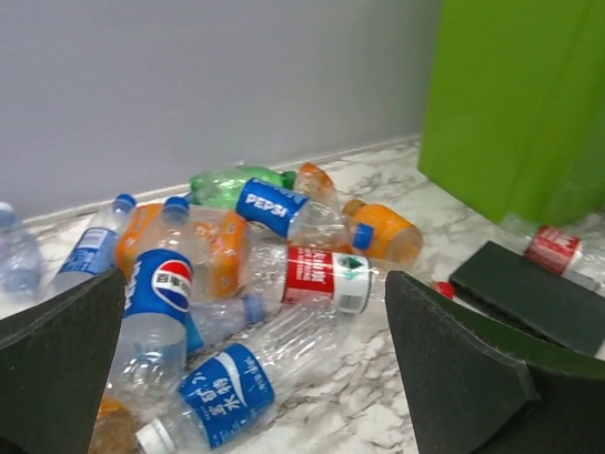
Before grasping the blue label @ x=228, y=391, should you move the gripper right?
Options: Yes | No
No
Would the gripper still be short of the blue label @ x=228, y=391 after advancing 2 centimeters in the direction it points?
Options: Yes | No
Yes
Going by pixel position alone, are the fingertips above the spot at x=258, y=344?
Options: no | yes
yes
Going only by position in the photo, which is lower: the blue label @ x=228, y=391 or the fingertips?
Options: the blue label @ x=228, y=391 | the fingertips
the blue label @ x=228, y=391
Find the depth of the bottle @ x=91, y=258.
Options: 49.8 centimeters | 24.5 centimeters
49.8 centimeters
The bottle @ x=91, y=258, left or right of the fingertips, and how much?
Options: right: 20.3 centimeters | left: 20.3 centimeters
left: 20.3 centimeters
